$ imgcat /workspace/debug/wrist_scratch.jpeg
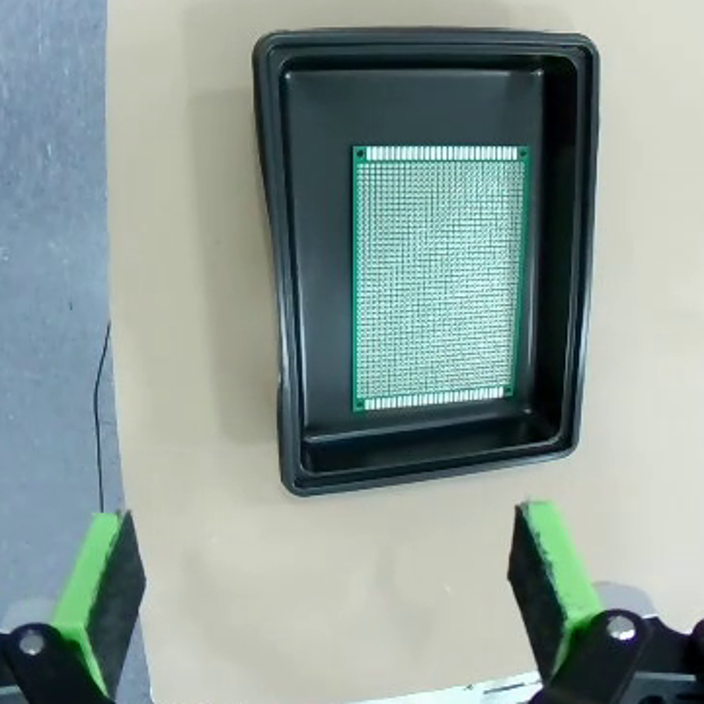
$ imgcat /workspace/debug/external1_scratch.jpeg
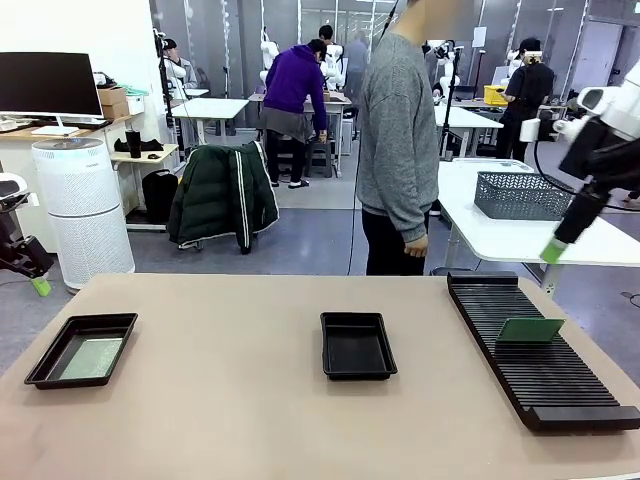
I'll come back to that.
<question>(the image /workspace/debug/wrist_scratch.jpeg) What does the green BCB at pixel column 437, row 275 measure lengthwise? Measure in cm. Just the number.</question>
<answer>11.9</answer>
